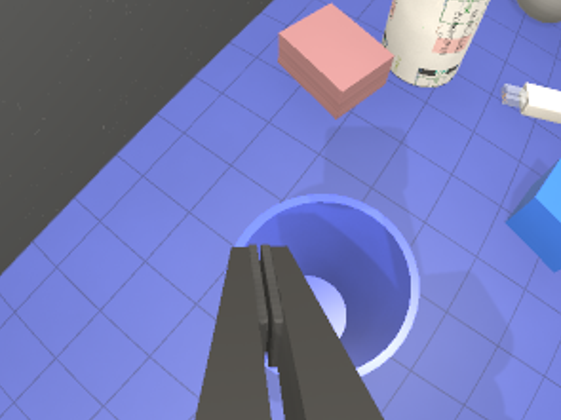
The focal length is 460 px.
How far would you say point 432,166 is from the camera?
25.6 cm

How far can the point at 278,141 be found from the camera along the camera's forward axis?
0.849ft

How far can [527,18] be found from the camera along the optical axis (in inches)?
12.00

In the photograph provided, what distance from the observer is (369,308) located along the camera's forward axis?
0.191 m

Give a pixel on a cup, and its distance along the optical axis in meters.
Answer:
(347, 270), 0.204 meters

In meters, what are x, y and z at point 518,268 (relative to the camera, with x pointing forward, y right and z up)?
(0.234, 0.131, -0.036)

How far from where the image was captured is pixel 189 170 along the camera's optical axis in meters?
0.250

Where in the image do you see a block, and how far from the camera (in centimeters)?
(333,59), 24.7 centimeters

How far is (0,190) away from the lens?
538 mm

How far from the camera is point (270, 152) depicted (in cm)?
25.6

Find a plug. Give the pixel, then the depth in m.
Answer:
(541, 103), 0.258 m

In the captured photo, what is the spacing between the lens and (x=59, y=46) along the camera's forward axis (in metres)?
0.480
